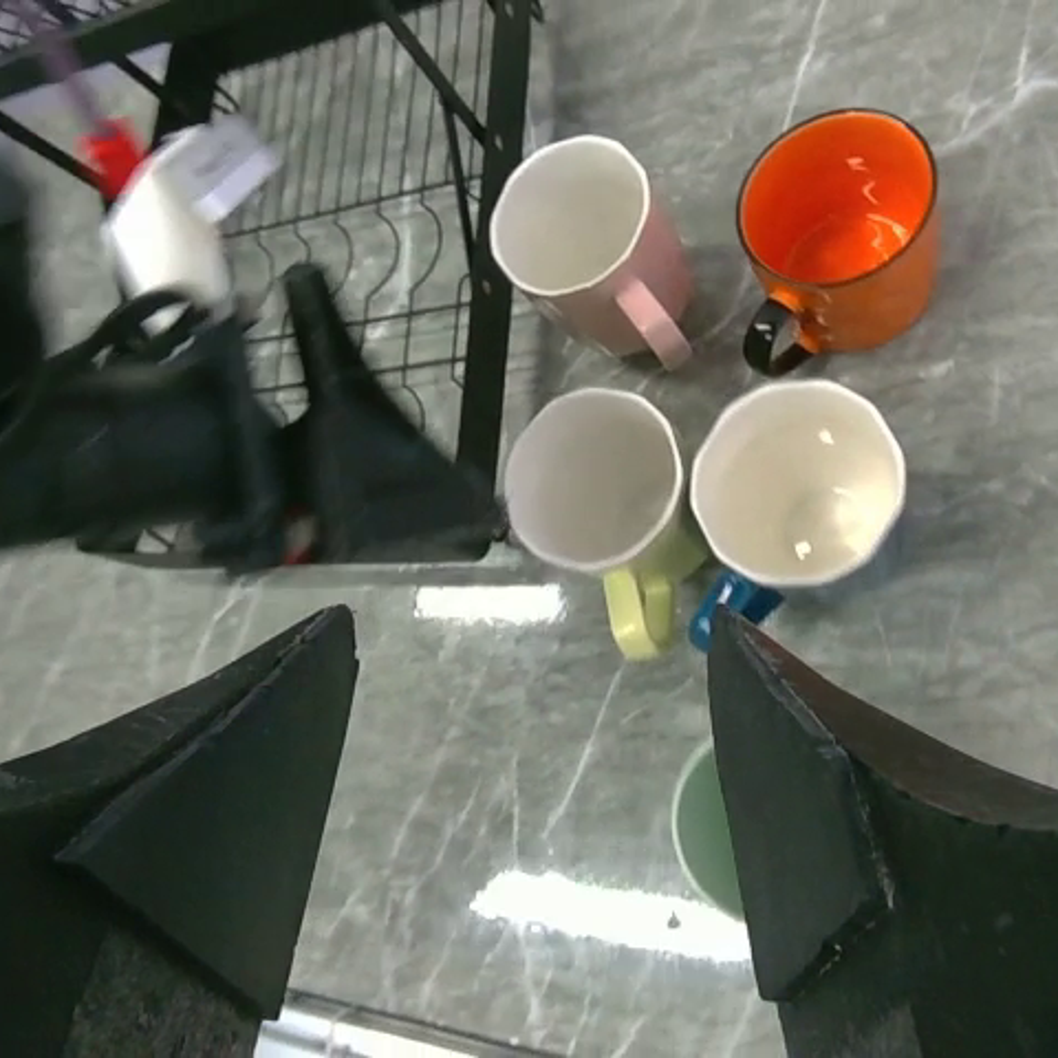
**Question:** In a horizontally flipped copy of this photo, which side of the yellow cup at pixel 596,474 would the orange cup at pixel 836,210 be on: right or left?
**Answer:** left

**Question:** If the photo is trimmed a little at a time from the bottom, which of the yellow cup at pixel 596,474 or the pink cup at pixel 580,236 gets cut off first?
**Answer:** the yellow cup

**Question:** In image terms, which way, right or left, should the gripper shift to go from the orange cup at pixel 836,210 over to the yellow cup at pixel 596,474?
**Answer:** left

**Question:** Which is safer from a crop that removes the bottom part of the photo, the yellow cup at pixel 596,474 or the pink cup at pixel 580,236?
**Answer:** the pink cup

